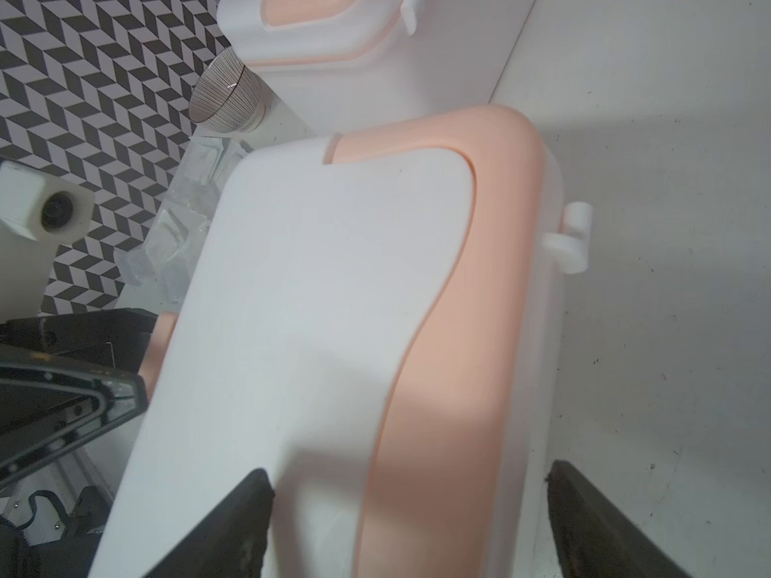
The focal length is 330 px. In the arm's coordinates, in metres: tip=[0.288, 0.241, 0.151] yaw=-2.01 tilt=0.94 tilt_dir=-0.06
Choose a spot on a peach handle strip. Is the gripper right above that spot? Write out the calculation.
Peach handle strip: pixel (456, 346)
Where the gripper would land: (387, 482)
Offset right in the image ≈ 0.025 m
Offset up in the image ≈ 0.033 m
Image right, in the arm's axes = (cos(yaw), sin(yaw)) = (cos(-2.01), sin(-2.01)) = (-0.425, -0.905)
Image up, in the arm's axes = (-sin(yaw), cos(yaw)) = (0.905, -0.425)
Move = offset right × image right + offset up × image up = 0.025 × (-0.425, -0.905) + 0.033 × (0.905, -0.425) = (0.019, -0.037) m
Goal = tip + move = (0.288, 0.241) + (0.019, -0.037) = (0.307, 0.204) m
Distance to move = √(0.019² + (-0.037)²) = 0.042 m
Lined up (within 0.02 m)? 0.042 ≥ 0.02, so no
